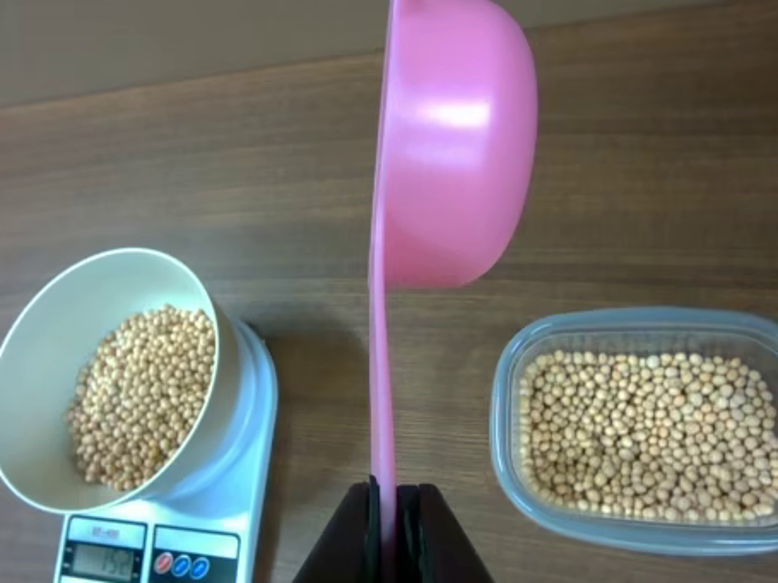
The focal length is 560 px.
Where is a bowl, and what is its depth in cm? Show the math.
Pixel: (628, 330)
Edge pixels: (666, 308), (666, 553)
Span in pixels = 553 − 308 = 245 px
True span ≈ 12.1 cm
Depth = focal length × true span / span in pixels = 560 × 12.1 / 245 = 27.7 cm
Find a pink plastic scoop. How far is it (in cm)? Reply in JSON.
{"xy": [460, 94], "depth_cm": 11.0}
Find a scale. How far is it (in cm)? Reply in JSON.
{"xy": [156, 556], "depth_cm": 37.4}
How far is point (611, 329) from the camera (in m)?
0.306
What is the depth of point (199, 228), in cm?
49.2
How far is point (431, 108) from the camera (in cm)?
11.0
